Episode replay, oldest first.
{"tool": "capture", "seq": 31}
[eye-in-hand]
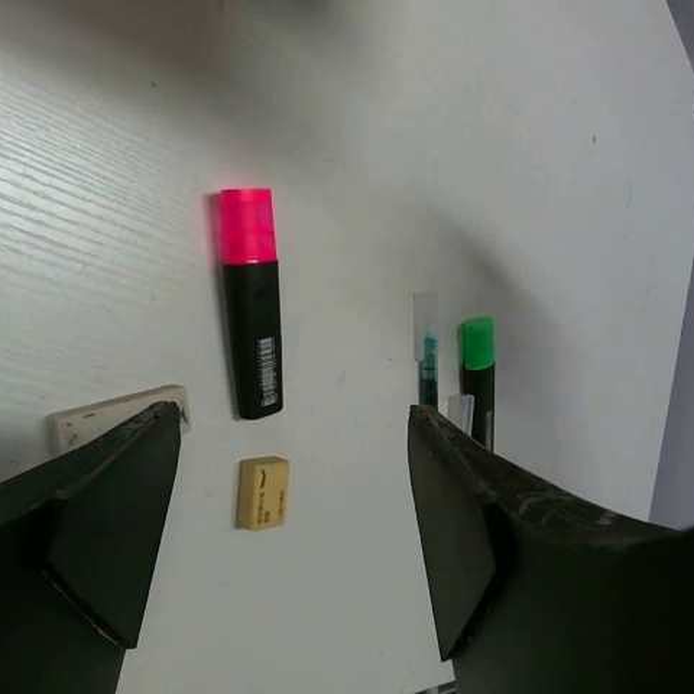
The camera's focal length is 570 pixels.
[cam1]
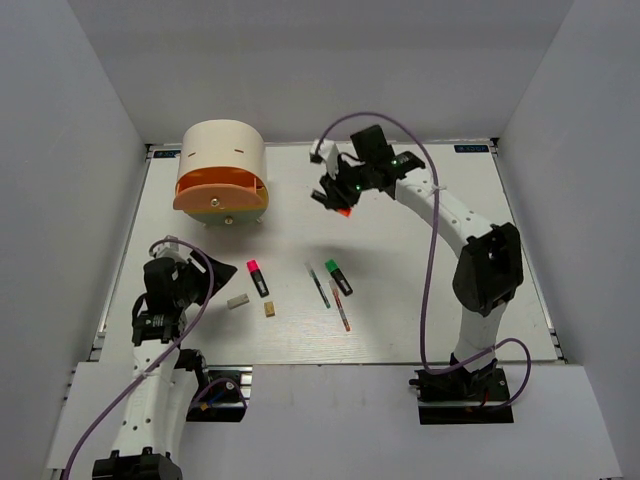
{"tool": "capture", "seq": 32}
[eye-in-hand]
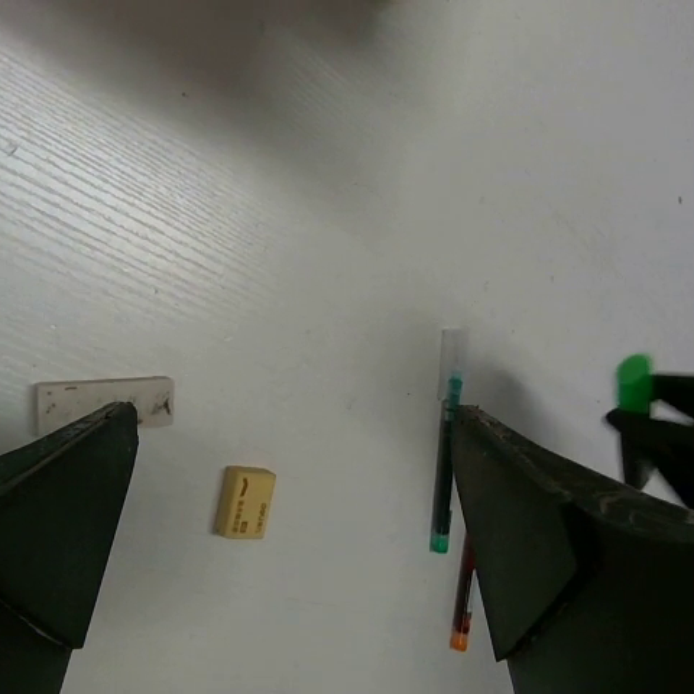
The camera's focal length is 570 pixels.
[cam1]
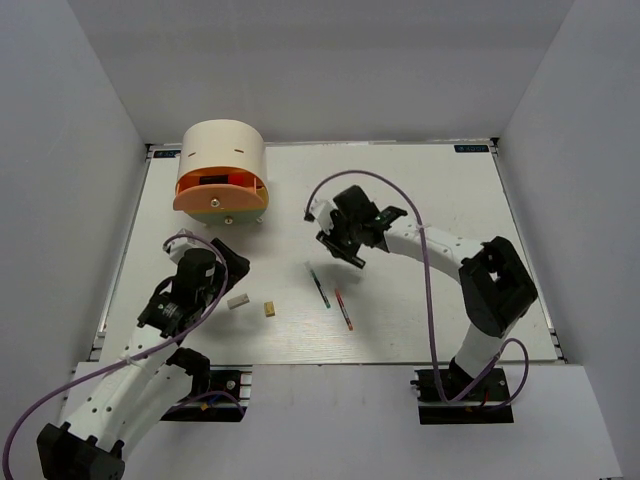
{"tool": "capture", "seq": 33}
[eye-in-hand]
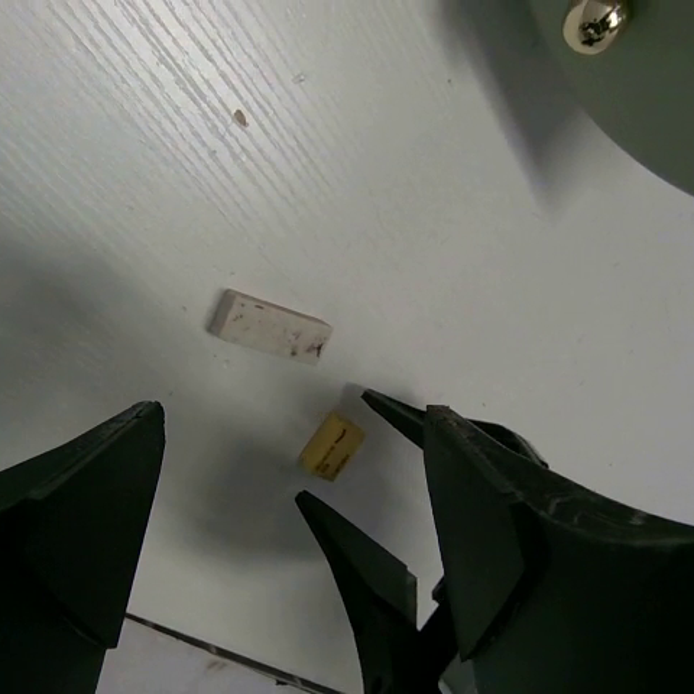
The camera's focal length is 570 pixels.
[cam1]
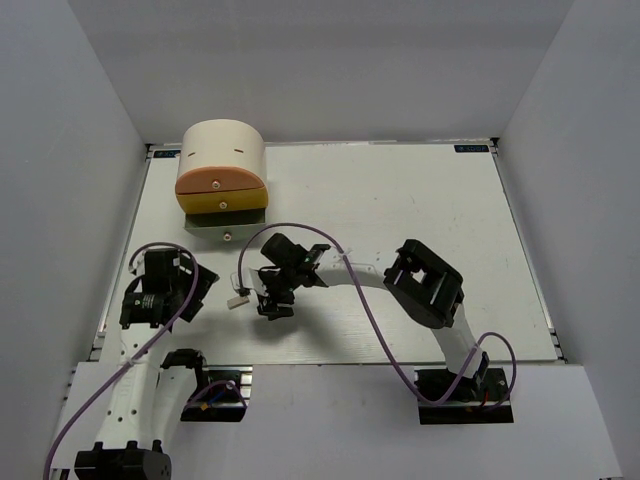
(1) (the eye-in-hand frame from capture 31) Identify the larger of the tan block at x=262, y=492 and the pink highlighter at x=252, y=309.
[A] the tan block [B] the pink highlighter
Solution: [B] the pink highlighter
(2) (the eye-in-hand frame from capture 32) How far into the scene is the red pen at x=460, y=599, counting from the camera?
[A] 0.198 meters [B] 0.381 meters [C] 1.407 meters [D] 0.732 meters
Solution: [B] 0.381 meters
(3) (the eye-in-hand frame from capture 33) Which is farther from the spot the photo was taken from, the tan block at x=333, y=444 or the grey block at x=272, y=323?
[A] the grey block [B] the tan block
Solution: [B] the tan block
